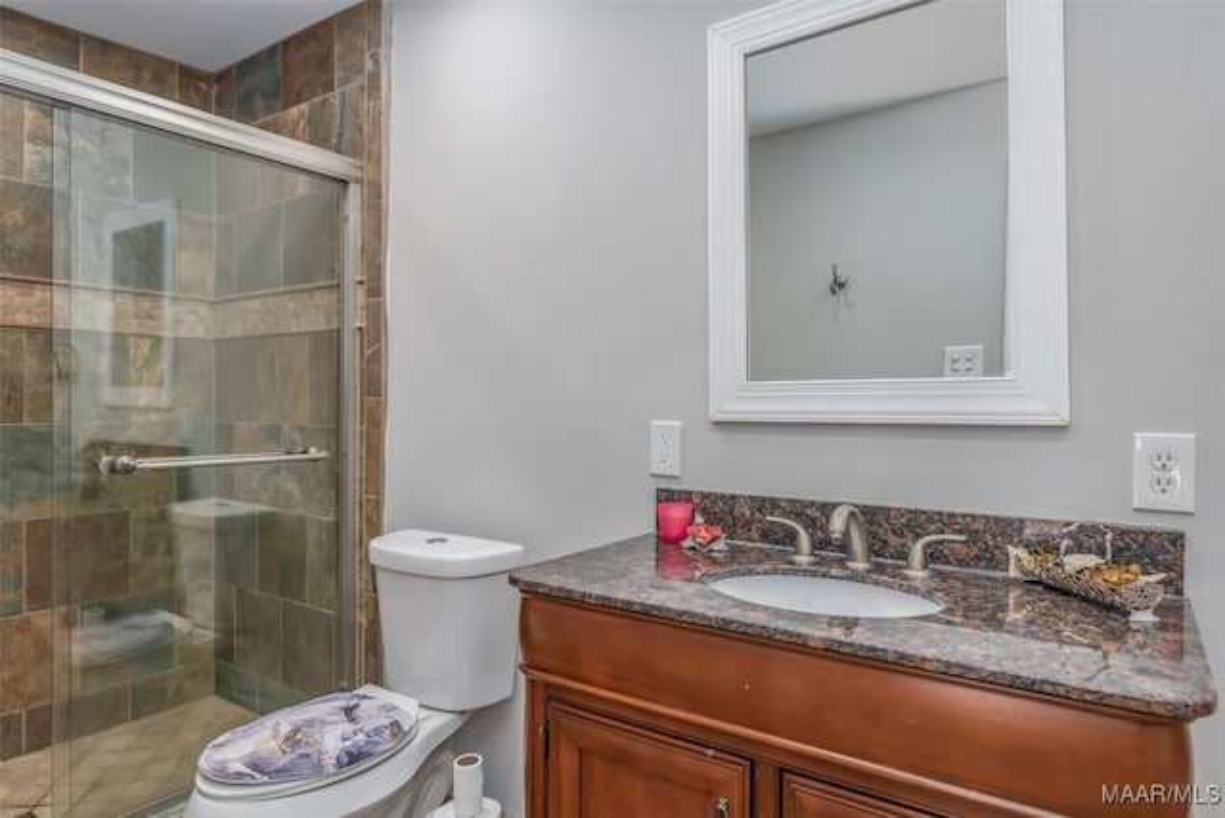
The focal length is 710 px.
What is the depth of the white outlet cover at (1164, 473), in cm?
107.5
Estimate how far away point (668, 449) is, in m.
1.561
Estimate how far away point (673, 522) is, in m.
1.462
